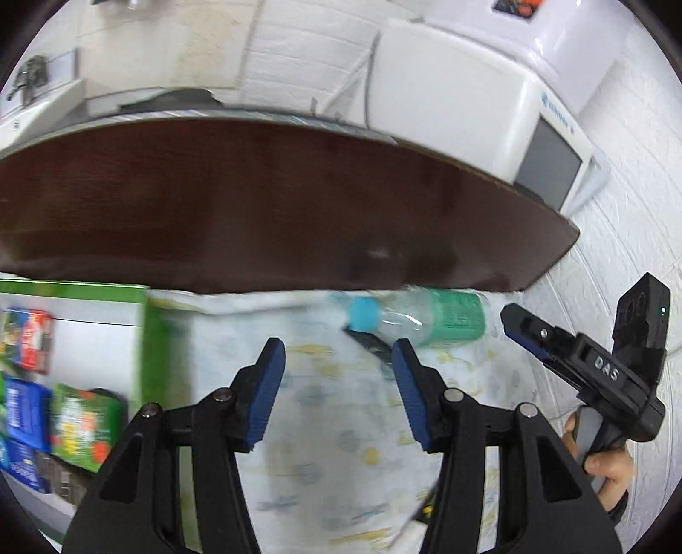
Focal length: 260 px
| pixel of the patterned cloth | (333, 426) |
